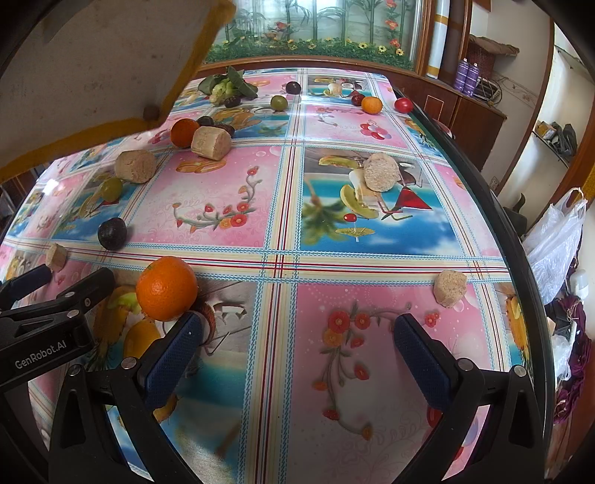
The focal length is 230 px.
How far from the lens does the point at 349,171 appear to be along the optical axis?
0.191 metres

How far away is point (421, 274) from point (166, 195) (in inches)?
8.26

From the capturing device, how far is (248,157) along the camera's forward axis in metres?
0.204

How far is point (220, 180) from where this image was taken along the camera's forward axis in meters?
0.185

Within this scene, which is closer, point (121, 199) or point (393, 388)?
point (393, 388)

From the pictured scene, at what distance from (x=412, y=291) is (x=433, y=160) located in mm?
180

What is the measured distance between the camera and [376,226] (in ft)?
0.502

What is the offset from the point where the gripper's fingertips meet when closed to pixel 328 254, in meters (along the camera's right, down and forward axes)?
(0.019, -0.033, 0.010)

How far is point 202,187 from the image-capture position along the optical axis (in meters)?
0.180

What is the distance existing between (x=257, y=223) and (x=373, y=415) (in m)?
0.135

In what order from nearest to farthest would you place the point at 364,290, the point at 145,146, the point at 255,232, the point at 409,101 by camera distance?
the point at 364,290
the point at 255,232
the point at 145,146
the point at 409,101

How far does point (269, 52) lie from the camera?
0.862 m

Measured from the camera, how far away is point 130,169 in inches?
6.36

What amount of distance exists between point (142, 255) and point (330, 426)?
0.158 metres

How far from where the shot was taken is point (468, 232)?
0.151 meters

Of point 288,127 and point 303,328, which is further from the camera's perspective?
point 288,127

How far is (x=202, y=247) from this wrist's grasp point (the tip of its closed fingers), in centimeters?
7.4

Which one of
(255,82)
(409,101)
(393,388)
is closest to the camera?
(393,388)

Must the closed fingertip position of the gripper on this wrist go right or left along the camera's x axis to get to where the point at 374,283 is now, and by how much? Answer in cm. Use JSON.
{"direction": "right", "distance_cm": 4.5}

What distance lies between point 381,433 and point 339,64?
51.40 inches

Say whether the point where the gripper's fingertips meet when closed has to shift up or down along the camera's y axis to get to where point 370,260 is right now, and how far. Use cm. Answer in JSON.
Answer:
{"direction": "up", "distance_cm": 2.9}

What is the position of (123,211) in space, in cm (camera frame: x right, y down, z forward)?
(-16.0, -3.5, 16.6)

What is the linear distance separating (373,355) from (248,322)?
67mm

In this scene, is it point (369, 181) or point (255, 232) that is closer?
point (255, 232)

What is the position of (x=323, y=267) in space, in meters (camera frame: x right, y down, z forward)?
(0.016, 0.011, 0.134)

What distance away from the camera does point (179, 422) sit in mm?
77

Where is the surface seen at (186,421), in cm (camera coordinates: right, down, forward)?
(-5.4, 8.5, 7.9)
